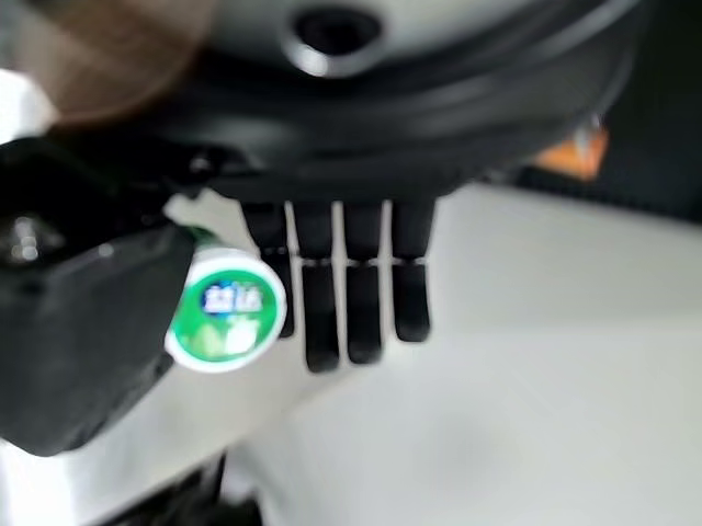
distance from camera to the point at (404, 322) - 12.5 centimeters
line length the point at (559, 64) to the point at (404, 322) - 9.1 centimeters
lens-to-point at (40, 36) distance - 9.1 centimeters
